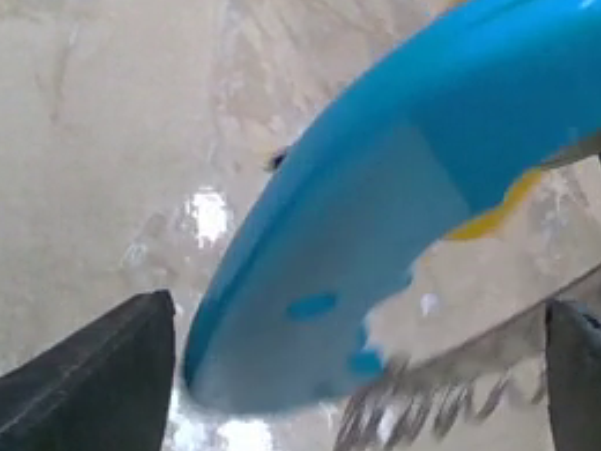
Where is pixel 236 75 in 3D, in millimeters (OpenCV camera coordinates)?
(-25, -60, 362)

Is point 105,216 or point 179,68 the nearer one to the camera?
point 105,216

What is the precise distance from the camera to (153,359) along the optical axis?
0.457ft

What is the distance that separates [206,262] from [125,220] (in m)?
0.03

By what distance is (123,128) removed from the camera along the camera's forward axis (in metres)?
0.34

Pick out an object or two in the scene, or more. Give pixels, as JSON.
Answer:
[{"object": "small brass-yellow key", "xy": [495, 220]}]

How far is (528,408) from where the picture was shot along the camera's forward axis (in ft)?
1.11

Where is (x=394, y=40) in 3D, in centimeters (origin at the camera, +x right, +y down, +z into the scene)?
(4.2, -8.2, 39.5)

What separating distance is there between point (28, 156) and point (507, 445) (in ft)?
0.65

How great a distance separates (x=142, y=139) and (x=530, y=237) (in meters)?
0.16

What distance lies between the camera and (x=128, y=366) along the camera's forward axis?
0.13 meters

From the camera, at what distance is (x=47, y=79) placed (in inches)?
13.19

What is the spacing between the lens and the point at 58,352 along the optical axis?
12.1 centimetres

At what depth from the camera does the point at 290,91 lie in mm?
366

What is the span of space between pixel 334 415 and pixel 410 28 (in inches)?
7.12

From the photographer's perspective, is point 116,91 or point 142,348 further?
point 116,91

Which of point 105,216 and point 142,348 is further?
point 105,216

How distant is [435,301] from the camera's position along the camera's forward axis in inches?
13.63
